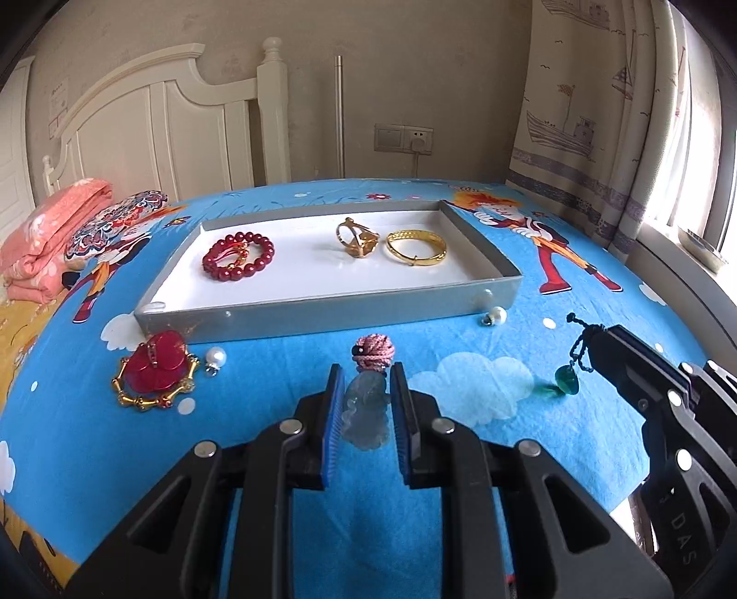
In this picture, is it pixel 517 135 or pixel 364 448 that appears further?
pixel 517 135

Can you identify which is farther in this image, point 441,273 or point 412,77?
point 412,77

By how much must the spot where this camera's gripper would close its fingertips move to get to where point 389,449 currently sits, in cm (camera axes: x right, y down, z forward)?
(1.1, 3.7, -0.3)

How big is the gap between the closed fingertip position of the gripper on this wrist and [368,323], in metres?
0.07

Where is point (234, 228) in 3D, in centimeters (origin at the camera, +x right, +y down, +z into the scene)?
(-15.2, -8.6, 29.3)

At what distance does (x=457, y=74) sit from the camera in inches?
23.98

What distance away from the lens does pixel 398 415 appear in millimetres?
92

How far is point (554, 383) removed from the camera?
6.03 inches

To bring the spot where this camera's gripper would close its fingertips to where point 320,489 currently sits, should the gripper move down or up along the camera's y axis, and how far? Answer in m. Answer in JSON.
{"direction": "down", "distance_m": 0.017}

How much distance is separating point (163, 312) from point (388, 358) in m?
0.15

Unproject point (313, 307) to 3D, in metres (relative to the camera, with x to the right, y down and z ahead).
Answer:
(-0.033, 0.002, 0.173)

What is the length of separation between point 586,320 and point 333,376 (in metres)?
0.23

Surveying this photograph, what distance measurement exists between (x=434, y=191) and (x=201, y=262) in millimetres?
395

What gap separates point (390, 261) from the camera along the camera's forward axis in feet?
0.86

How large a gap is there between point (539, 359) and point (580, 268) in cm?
19.6

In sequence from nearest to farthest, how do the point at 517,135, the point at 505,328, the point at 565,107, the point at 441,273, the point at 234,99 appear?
the point at 505,328
the point at 441,273
the point at 565,107
the point at 517,135
the point at 234,99

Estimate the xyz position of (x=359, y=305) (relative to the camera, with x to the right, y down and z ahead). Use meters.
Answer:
(-0.005, 0.001, 0.179)

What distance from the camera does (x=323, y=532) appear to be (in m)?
0.09

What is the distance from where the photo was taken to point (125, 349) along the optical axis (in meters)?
0.17

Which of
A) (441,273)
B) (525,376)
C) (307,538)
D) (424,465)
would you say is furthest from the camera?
(441,273)

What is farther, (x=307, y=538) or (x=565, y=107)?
(x=565, y=107)

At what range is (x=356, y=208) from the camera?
1.024 ft

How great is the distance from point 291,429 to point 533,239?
375mm

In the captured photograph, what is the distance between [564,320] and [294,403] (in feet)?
0.73

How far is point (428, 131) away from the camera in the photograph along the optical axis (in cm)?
73.1

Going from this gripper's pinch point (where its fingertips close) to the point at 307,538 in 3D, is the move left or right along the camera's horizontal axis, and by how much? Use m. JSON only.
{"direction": "left", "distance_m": 0.026}

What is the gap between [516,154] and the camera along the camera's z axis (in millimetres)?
563
